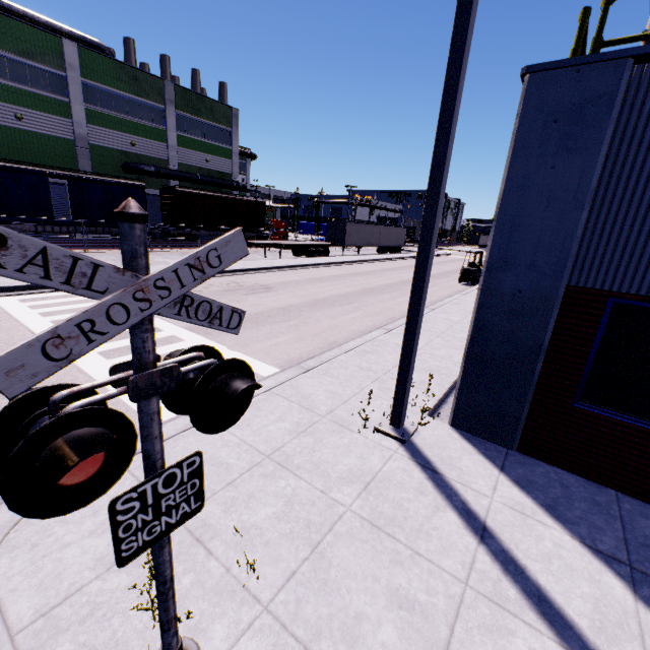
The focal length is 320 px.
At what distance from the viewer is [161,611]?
75.6 inches

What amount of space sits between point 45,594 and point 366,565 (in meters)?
2.63

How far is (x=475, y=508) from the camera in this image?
12.3 feet

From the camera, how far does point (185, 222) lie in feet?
101

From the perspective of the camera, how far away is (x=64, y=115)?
85.7ft

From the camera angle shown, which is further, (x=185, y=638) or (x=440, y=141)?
(x=440, y=141)

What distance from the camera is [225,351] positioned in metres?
8.12

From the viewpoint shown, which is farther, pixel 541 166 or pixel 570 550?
pixel 541 166

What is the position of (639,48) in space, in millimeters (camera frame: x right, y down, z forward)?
(3177, -2798, 3285)

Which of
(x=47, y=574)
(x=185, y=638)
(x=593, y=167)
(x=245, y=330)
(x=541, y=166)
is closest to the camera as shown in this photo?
(x=185, y=638)

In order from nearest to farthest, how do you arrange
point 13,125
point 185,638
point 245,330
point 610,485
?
point 185,638
point 610,485
point 245,330
point 13,125

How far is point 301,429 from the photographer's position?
16.1 ft

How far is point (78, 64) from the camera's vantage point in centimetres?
2592

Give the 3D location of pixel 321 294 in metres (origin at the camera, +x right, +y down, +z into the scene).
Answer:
(-0.17, -1.50, 15.74)

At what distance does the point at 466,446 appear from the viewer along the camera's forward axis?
482cm

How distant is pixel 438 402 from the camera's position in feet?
20.1

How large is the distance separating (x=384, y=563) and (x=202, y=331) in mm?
7817

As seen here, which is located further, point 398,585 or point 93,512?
point 93,512

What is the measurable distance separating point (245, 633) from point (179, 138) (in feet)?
133

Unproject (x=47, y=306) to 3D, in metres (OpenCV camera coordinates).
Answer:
(-8.96, -0.61, 10.48)

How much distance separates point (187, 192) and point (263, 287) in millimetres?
20392

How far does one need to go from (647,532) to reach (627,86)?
16.1 ft

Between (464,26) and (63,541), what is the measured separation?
6522 millimetres
